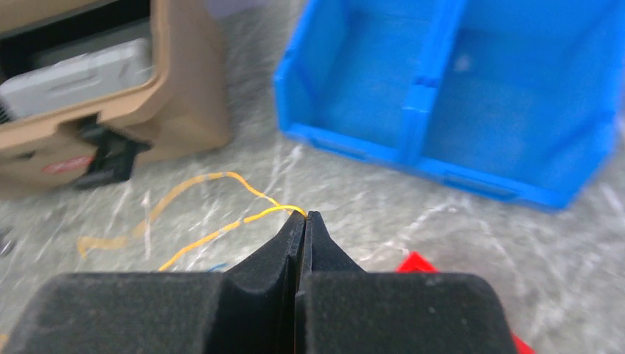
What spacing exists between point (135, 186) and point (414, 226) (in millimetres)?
399

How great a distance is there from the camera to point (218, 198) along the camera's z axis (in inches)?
17.21

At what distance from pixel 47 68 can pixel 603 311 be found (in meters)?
0.66

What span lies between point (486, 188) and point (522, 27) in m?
0.21

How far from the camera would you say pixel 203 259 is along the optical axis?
0.42m

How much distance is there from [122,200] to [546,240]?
550mm

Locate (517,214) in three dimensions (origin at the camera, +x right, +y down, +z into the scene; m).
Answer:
(0.220, 0.043, 0.350)

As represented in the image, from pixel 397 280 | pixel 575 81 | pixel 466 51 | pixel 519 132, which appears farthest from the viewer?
pixel 466 51

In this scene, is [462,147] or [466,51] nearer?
[462,147]

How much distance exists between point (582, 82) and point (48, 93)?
0.58 meters

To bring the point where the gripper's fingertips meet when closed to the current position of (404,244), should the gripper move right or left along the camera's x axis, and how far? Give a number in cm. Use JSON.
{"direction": "right", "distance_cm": 10.5}

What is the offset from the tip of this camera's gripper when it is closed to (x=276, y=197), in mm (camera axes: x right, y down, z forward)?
(-49, 10, 270)

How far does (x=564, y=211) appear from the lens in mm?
340

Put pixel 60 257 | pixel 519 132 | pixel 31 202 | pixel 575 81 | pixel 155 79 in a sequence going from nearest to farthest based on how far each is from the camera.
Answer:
pixel 155 79
pixel 575 81
pixel 519 132
pixel 60 257
pixel 31 202

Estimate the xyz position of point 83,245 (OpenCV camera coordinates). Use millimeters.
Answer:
(-344, 103, 464)

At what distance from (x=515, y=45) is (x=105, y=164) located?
0.50 meters

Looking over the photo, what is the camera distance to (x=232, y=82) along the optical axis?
487 mm

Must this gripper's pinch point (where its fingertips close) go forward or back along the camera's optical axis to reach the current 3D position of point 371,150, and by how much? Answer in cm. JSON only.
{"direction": "forward", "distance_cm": 20.1}

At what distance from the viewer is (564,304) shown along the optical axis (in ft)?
1.04

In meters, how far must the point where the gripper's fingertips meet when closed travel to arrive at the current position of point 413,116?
0.19

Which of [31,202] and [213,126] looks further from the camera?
[31,202]

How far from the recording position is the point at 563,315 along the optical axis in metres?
0.32

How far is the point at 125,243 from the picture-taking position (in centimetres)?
45.0

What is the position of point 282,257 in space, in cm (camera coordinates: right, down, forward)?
(-1.0, 2.3, 8.9)

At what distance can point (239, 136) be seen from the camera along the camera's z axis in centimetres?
45.8

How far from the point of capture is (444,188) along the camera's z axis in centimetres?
37.5

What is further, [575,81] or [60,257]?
[60,257]
